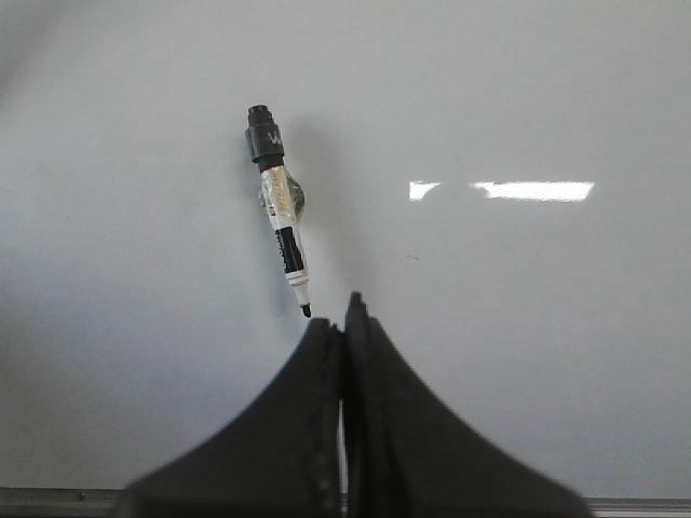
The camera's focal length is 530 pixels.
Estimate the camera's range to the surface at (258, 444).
The depth is 6.8 cm.

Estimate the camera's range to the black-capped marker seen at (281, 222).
The depth is 33.2 cm.

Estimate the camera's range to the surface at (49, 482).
The depth is 36.6 cm.

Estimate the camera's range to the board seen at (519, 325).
The depth is 35.0 cm.

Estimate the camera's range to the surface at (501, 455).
The depth is 6.8 cm.

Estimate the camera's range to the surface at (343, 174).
The depth is 35.8 cm.

